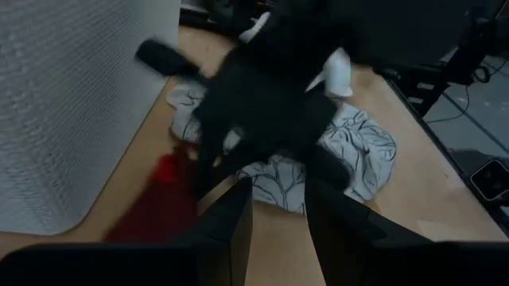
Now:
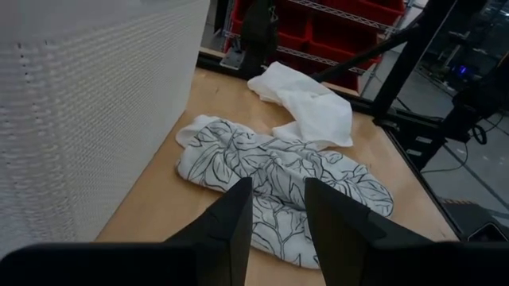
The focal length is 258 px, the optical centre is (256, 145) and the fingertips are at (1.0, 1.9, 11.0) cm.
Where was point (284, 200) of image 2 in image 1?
[284, 153]
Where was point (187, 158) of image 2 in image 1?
[180, 118]
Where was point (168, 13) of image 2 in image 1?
out of view
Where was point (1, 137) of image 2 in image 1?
out of view
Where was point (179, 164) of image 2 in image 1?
[172, 125]
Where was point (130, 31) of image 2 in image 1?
out of view
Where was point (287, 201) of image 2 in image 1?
[287, 153]
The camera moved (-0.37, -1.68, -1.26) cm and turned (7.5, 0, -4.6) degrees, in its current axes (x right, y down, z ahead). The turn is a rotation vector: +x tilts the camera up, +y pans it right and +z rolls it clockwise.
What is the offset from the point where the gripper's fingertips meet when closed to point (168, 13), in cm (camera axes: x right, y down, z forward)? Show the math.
In image 1: out of view, so can't triangulate
Depth by eye ~ 22.5 cm
Right of the camera ~ -7.8 cm
Down from the camera ~ -11.6 cm
Offset = (right, down, depth) - fingertips = (-7.8, -11.6, 22.5) - (1.0, 1.9, 11.0) = (-8.8, -13.5, 11.5) cm
If I closed now, would that point be between the fingertips? no
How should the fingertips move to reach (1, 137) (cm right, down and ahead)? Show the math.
In image 1: out of view, so can't triangulate
Depth by eye ~ 12.5 cm
Right of the camera = (x - centre x) * depth / focal length = (1 - 256) * 12.5 / 258 = -12.4 cm
Down from the camera = (y - centre y) * depth / focal length = (137 - 145) * 12.5 / 258 = -0.4 cm
Offset = (right, down, depth) - fingertips = (-12.4, -0.4, 12.5) - (1.0, 1.9, 11.0) = (-13.4, -2.3, 1.5) cm
If I closed now, would that point be between the fingertips? no
